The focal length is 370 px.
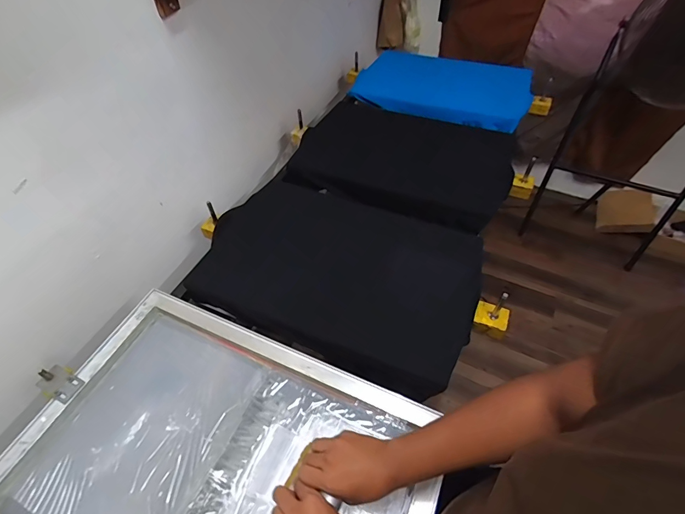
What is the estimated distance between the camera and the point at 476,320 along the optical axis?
81.2 centimetres

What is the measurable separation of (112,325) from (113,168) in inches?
15.06

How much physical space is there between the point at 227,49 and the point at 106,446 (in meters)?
1.26

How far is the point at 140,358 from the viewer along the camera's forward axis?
0.73 meters

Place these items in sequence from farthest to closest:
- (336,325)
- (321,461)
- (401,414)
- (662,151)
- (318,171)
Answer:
1. (662,151)
2. (318,171)
3. (336,325)
4. (401,414)
5. (321,461)

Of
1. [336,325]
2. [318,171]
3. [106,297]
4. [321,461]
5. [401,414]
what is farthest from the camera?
[318,171]

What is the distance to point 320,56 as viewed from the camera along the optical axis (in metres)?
1.44

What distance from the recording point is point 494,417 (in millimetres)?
451

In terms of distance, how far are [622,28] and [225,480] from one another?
2.01 meters

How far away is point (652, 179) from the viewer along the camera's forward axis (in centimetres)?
204.3

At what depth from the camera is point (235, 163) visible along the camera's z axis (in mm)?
1168

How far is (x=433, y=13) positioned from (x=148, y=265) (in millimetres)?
1726

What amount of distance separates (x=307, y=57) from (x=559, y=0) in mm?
1084

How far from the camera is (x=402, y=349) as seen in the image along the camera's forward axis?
72.4 centimetres

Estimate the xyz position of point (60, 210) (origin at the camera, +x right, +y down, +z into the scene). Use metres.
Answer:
(-0.582, -0.095, 0.756)

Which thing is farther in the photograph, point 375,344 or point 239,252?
point 239,252

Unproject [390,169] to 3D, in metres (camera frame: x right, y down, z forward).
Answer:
(0.181, -0.331, 1.419)

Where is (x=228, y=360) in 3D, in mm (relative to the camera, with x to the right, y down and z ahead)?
(-223, 203, 725)

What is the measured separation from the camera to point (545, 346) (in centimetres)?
170.9

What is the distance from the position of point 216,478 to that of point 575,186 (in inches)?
93.33

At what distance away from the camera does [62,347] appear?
32.95 inches

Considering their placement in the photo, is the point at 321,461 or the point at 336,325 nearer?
the point at 321,461
